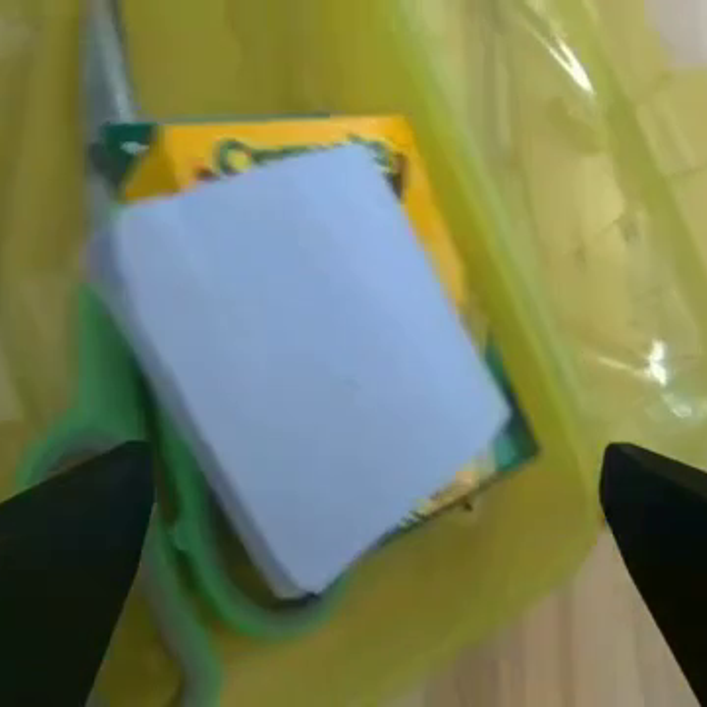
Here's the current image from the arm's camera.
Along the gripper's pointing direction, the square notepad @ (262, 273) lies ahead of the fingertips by 0.03 metres.
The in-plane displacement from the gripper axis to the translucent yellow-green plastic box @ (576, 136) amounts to 0.09 metres to the right and 0.05 metres up.
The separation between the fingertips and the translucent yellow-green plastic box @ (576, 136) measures 0.19 metres.
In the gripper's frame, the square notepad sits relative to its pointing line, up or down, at 0.03 metres up.
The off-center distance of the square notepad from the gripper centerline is 0.02 metres to the left.
